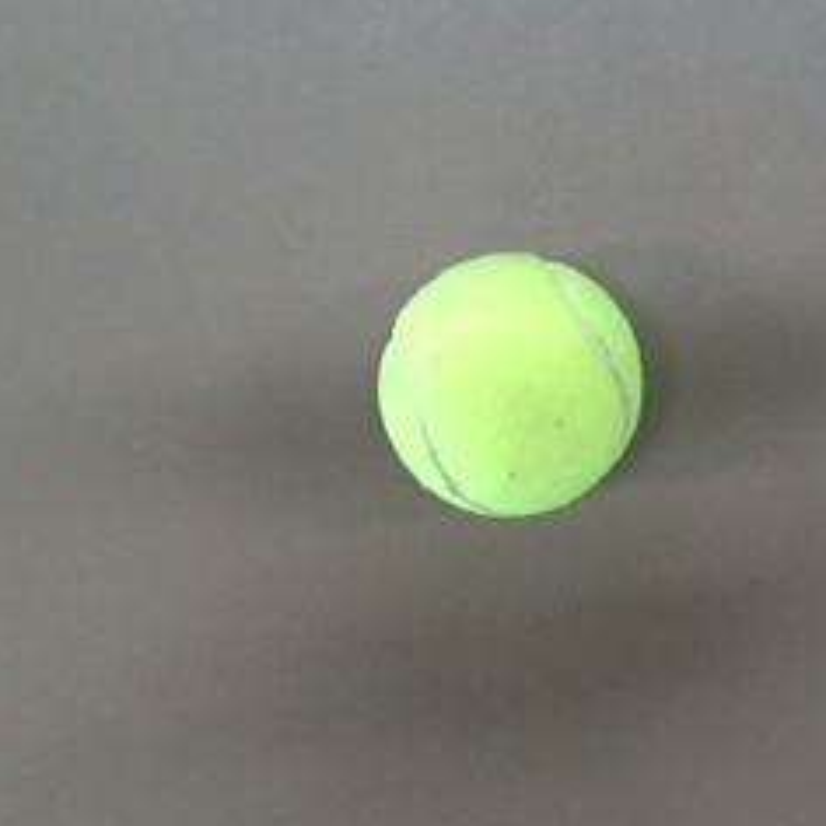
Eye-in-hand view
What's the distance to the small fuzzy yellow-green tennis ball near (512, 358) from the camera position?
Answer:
Depth: 0.321 meters.
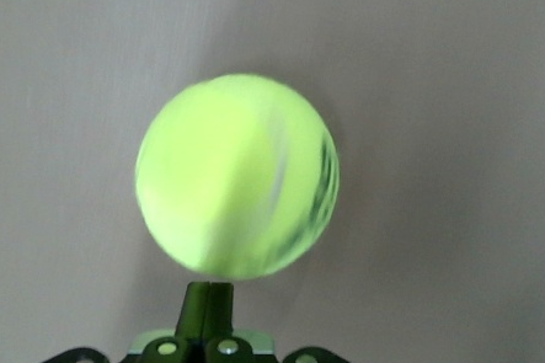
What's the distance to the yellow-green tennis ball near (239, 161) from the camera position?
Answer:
Depth: 0.146 meters.
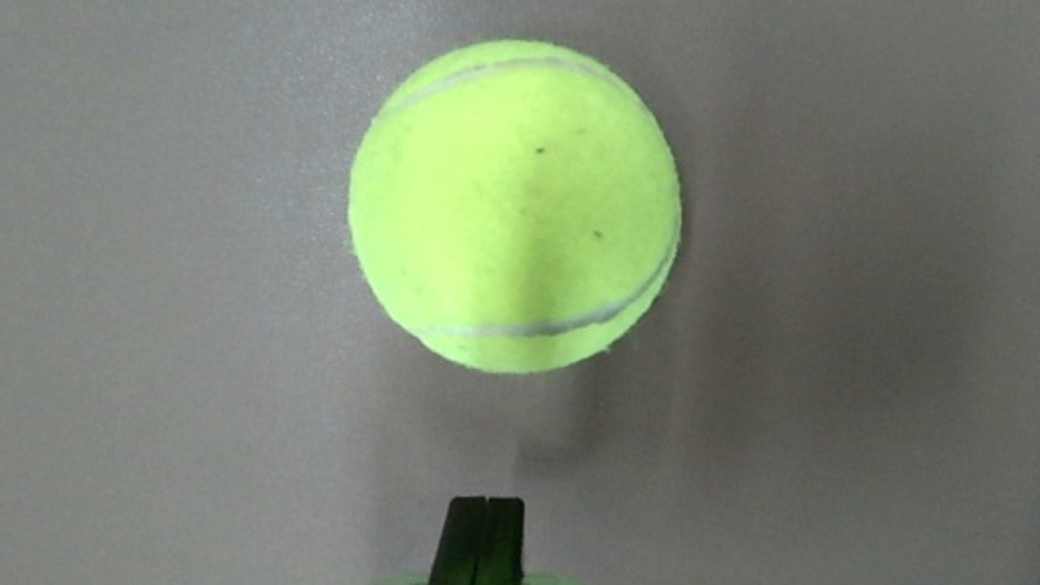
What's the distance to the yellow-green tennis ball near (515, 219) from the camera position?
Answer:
Depth: 0.141 meters.
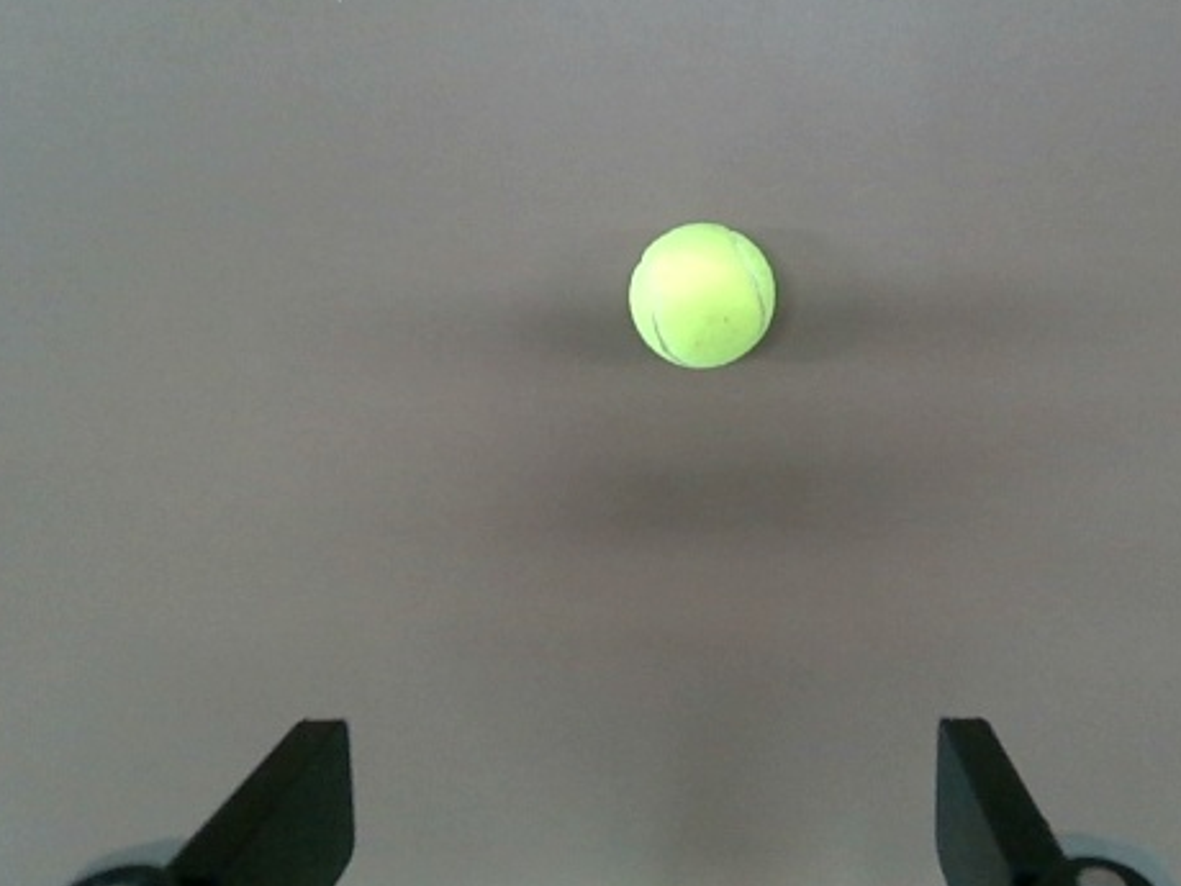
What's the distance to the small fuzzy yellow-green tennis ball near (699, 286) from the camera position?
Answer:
Depth: 0.438 meters.
